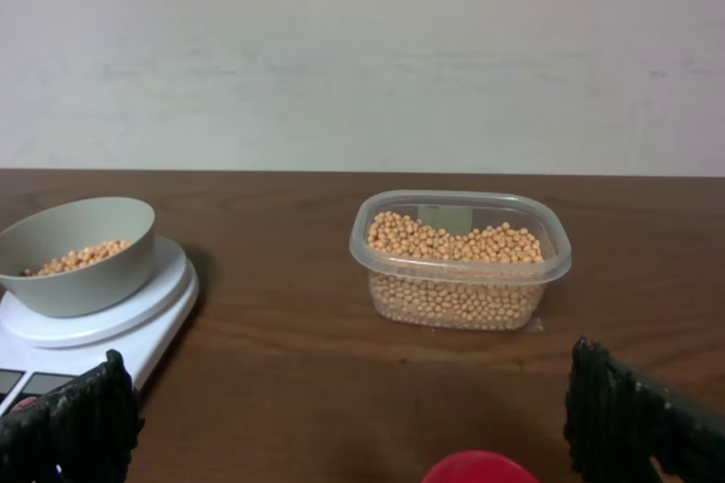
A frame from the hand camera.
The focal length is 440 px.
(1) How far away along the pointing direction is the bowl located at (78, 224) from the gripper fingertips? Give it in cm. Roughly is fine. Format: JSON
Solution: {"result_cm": 27}
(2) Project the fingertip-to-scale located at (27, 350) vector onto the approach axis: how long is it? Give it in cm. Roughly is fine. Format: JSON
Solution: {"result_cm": 18}
